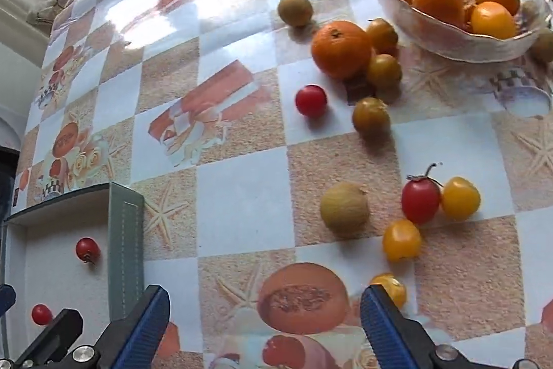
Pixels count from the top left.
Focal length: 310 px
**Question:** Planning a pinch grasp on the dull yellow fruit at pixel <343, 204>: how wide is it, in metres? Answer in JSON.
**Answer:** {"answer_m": 0.025}

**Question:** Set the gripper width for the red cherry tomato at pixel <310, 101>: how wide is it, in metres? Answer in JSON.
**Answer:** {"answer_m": 0.020}

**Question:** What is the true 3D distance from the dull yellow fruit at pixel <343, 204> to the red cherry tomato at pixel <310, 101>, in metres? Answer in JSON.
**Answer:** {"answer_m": 0.069}

